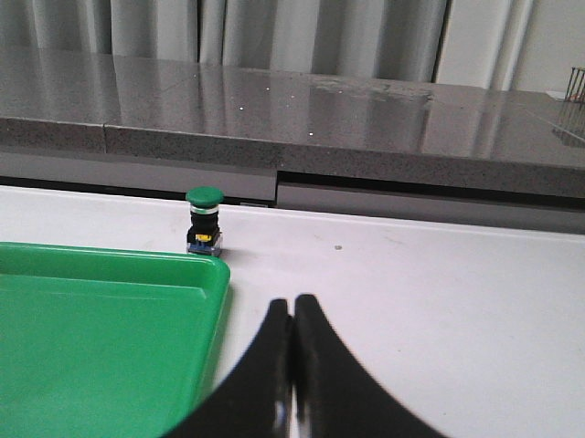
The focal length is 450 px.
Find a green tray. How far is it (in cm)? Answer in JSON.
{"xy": [108, 330], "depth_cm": 38.7}
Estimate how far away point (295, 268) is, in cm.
49.6
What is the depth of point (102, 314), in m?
0.41
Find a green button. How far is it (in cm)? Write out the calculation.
Pixel: (202, 196)
Edge pixels: (186, 197), (223, 197)
Span in the image = 223 − 186 = 37 px
Actual span ≈ 3.8 cm
Depth = focal length × actual span ÷ span in the image = 450 × 3.8 ÷ 37 = 46.2 cm
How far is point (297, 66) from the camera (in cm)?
116.2
